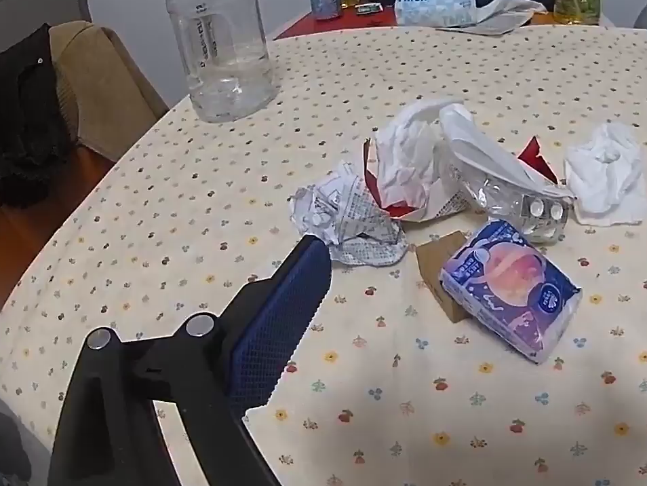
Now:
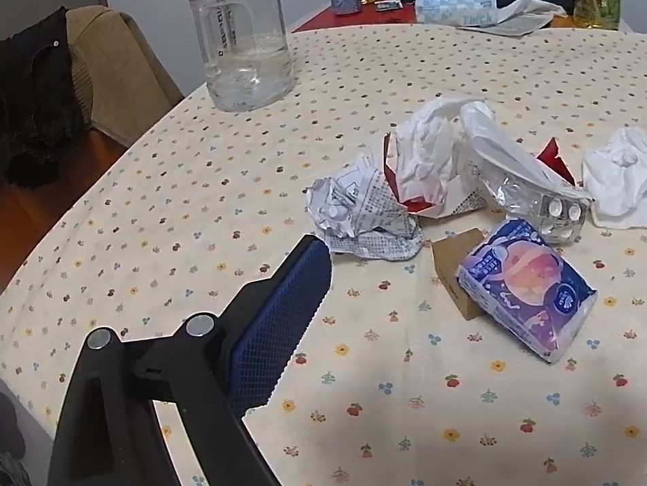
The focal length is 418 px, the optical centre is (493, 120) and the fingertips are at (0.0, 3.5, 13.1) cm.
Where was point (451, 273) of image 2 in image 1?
[435, 277]
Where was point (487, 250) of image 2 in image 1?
[469, 253]
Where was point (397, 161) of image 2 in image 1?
[378, 166]
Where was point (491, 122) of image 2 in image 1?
[470, 124]
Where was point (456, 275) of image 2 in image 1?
[439, 279]
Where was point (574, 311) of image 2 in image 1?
[558, 310]
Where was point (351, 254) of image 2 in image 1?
[337, 261]
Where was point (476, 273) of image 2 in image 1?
[458, 277]
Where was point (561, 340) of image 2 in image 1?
[546, 340]
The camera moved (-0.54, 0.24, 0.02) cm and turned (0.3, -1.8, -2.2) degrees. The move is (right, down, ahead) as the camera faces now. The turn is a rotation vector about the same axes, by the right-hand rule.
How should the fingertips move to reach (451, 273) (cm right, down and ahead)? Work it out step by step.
Match in image 1: (435, 277)
Lens distortion: small
Without the rotation = (435, 277) rotated by (-0.3, 1.8, 2.2) degrees = (442, 277)
Parallax in x = 442 − 451 = -9 px, too small to triangulate
Depth ≈ 22.7 cm
Right of the camera ≈ -2.4 cm
Down from the camera ≈ 8.7 cm
From the fingertips = (right, down, depth) − fingertips = (-2.4, 8.7, 22.7) − (0.0, 3.5, 13.1) = (-2.4, 5.2, 9.6) cm
Between the fingers? no
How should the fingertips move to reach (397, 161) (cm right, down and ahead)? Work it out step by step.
Match in image 1: (378, 166)
Lens distortion: small
Without the rotation = (378, 166) rotated by (-0.3, 1.8, 2.2) degrees = (390, 164)
Parallax in x = 390 − 397 = -7 px, too small to triangulate
Depth ≈ 28.1 cm
Right of the camera ≈ -6.6 cm
Down from the camera ≈ 2.8 cm
From the fingertips = (right, down, depth) − fingertips = (-6.6, 2.8, 28.1) − (0.0, 3.5, 13.1) = (-6.6, -0.7, 15.0) cm
Between the fingers? no
